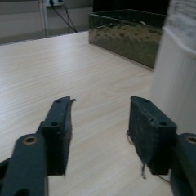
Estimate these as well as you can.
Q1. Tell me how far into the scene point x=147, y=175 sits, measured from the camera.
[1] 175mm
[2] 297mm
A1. 1

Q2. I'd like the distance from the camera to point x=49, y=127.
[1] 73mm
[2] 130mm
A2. 1

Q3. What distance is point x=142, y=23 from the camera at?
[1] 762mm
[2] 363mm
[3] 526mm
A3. 3

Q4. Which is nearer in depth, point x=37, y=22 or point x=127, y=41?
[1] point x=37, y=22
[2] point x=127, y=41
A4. 2

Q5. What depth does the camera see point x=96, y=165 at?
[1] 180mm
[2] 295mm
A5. 1

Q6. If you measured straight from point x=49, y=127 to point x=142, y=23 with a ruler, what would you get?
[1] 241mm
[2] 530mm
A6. 2

